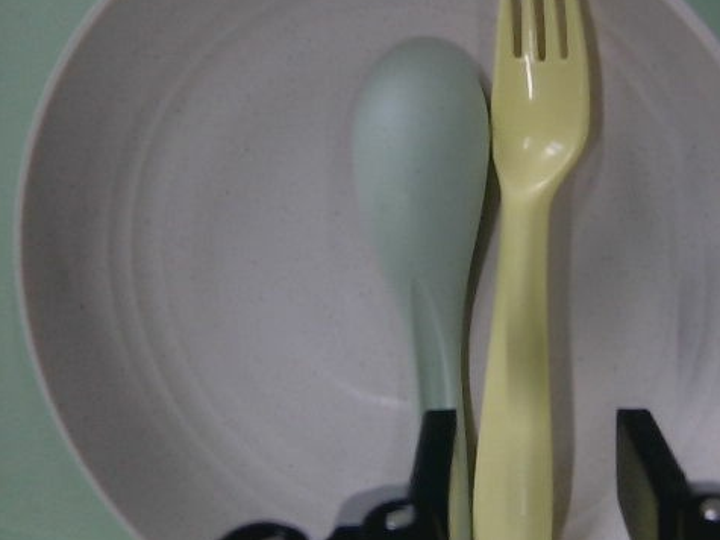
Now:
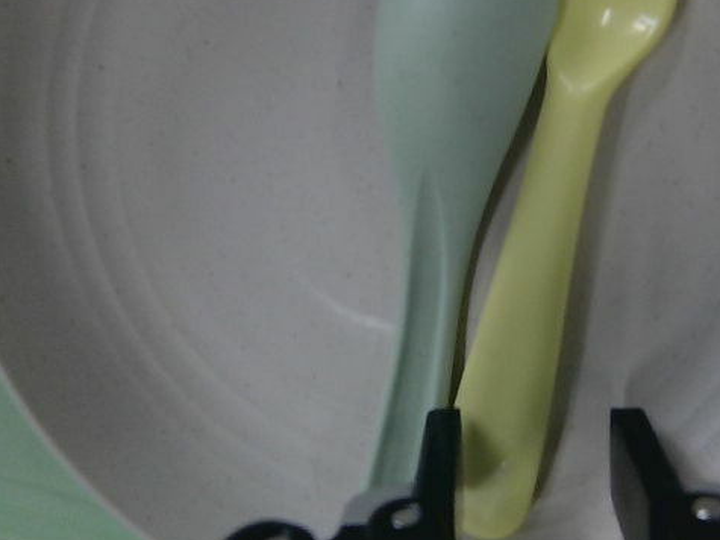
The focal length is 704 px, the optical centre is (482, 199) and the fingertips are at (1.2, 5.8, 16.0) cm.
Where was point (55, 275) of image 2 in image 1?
[126, 394]
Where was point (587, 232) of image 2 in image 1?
[552, 307]
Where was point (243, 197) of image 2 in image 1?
[270, 312]
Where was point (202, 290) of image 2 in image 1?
[245, 391]
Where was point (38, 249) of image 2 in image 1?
[111, 374]
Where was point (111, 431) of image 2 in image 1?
[183, 518]
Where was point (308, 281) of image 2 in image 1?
[330, 373]
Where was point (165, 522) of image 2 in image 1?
out of view
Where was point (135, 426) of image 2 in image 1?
[202, 513]
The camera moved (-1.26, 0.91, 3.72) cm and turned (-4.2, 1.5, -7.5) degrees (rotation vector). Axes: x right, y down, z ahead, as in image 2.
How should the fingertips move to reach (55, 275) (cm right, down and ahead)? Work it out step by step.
In image 1: (126, 394)
Lens distortion: small
Corrected for the turn = (126, 394) rotated by (4.2, -1.5, 7.5) degrees = (89, 293)
Parallax in x = 89 − 55 = 34 px
Pixels from centre = 89 − 482 = -393 px
Depth = (focal length × move right − pixels from centre × move ahead) ÷ parallax = (704 × (-1.26) − (-393) × 3.72) ÷ 34 = (-887.04 − (-1461.96)) ÷ 34 = 574.92 ÷ 34 = 16.9 cm
Right of the camera = (x − centre x) × depth ÷ focal length = (55 − 482) × 16.9 ÷ 704 = -10.3 cm
Down from the camera = (y − centre y) × depth ÷ focal length = (275 − 199) × 16.9 ÷ 704 = 1.8 cm
Offset = (right, down, depth) − fingertips = (-10.3, 1.8, 16.9) − (1.2, 5.8, 16.0) = (-11.5, -4.0, 0.9) cm
Would closing now pinch that exact spot? no
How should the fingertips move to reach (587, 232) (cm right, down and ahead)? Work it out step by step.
In image 1: (552, 307)
Lens distortion: small
Corrected for the turn = (552, 307) rotated by (4.2, -1.5, 7.5) degrees = (522, 262)
Parallax in x = 522 − 587 = -65 px
Pixels from centre = 522 − 482 = 40 px
Depth = (focal length × move right − pixels from centre × move ahead) ÷ parallax = (704 × (-1.26) − 40 × 3.72) ÷ (-65) = (-887.04 − 148.8) ÷ (-65) = -1035.84 ÷ (-65) = 15.9 cm
Right of the camera = (x − centre x) × depth ÷ focal length = (587 − 482) × 15.9 ÷ 704 = 2.4 cm
Down from the camera = (y − centre y) × depth ÷ focal length = (232 − 199) × 15.9 ÷ 704 = 0.7 cm
Offset = (right, down, depth) − fingertips = (2.4, 0.7, 15.9) − (1.2, 5.8, 16.0) = (1.2, -5.1, -0.1) cm
Would closing now pinch that exact spot? no
